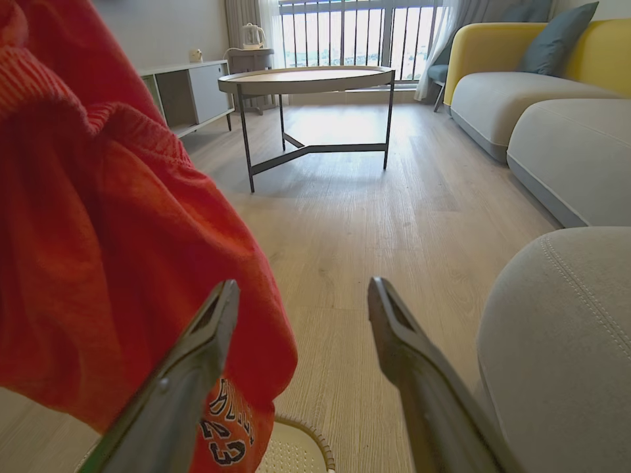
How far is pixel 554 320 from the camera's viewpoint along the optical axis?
36.5 centimetres

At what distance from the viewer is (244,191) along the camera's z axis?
151.4 centimetres

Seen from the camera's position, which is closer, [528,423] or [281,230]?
[528,423]

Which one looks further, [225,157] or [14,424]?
[225,157]

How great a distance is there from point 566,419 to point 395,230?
86.5cm

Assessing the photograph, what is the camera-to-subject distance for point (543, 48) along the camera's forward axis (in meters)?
2.051

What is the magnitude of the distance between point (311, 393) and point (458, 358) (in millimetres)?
312

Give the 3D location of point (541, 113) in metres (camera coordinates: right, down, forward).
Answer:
(0.855, -0.464, 1.250)

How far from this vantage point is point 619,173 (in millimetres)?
825

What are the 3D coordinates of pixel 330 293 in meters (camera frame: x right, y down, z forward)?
(0.040, 0.155, 0.879)

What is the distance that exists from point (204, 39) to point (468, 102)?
7.180 feet

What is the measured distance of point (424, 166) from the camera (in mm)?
1684

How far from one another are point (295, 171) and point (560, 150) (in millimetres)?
1114

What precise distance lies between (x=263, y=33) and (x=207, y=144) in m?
1.516

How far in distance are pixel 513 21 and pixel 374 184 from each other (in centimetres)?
241.8

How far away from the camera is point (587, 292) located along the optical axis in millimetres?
352

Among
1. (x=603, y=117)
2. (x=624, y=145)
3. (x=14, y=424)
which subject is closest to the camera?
(x=14, y=424)

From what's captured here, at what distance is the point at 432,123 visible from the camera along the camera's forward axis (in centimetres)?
248.7

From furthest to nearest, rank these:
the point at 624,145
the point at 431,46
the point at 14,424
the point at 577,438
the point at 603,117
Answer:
the point at 431,46
the point at 603,117
the point at 624,145
the point at 14,424
the point at 577,438

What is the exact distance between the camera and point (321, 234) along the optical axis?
1150 mm

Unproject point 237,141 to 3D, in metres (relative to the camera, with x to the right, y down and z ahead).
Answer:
(-0.563, -0.688, 2.333)

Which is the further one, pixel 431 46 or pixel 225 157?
pixel 431 46

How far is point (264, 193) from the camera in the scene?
1490 mm
